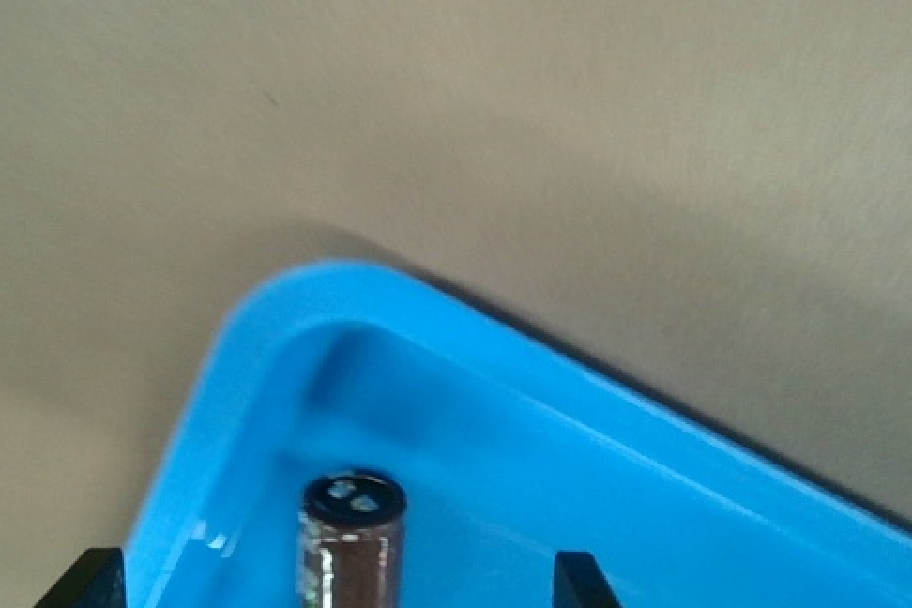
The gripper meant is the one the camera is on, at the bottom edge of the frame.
Operator: What is the projected distance from the fingertips to the capacitor near (351, 515) along the approach direction?
Robot: Roughly 33 millimetres
Operator: left/right + up/down from the tool axis to the bright-blue tray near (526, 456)
Robot: 50 millimetres to the right / 18 millimetres up
Operator: From the tips of the fingers, how far forward along the approach axis is the bright-blue tray?
Robot: Roughly 45 millimetres
